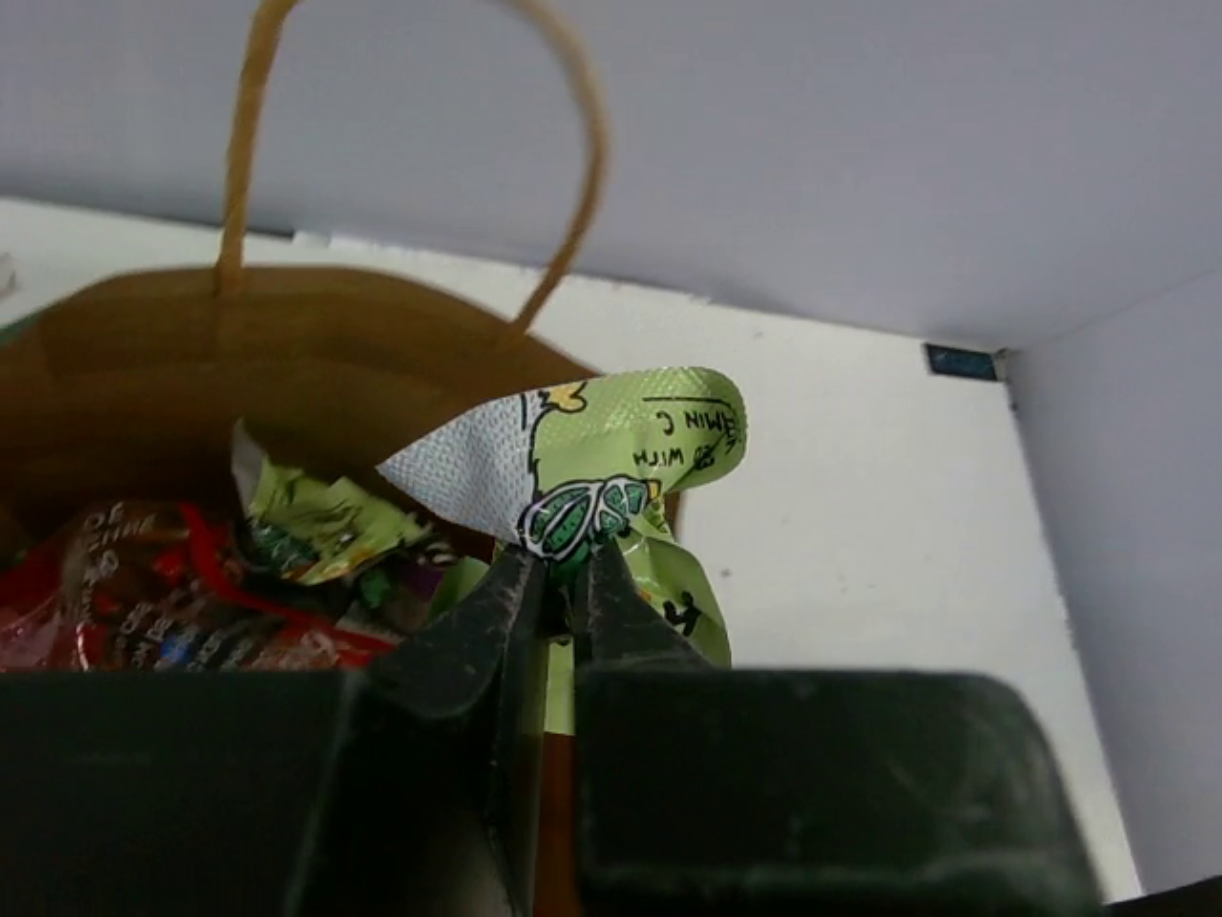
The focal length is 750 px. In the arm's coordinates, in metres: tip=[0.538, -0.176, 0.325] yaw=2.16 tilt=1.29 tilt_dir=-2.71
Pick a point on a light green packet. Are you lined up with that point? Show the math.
Light green packet: at (562, 469)
Going straight down, the gripper lands at: (569, 550)
Error right in the image ≈ -0.011 m
Error up in the image ≈ 0.009 m
Image right, in the arm's axes = (cos(yaw), sin(yaw)) = (cos(2.16), sin(2.16)) = (-0.556, 0.831)
Image up, in the arm's axes = (-sin(yaw), cos(yaw)) = (-0.831, -0.556)
Move = error right × image right + error up × image up = -0.011 × (-0.556, 0.831) + 0.009 × (-0.831, -0.556) = (-0.001, -0.014) m
Goal = tip + move = (0.538, -0.176) + (-0.001, -0.014) = (0.537, -0.190) m
Distance to move = √((-0.001)² + (-0.014)²) = 0.014 m
Lined up (within 0.02 m)? 0.014 < 0.02, so yes
